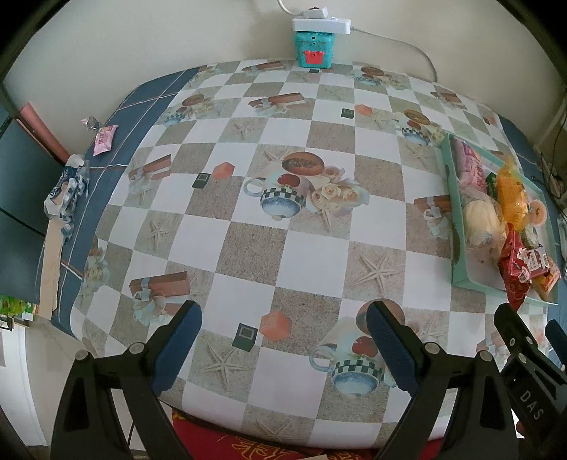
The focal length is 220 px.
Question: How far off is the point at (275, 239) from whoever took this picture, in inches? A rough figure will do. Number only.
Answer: 9

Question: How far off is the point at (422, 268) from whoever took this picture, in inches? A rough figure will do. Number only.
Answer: 8

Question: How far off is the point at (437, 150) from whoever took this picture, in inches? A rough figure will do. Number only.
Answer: 10

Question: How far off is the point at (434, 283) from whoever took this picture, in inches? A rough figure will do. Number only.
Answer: 8

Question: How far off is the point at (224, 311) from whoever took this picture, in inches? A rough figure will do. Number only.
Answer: 8

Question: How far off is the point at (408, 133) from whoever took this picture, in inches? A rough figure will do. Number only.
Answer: 10

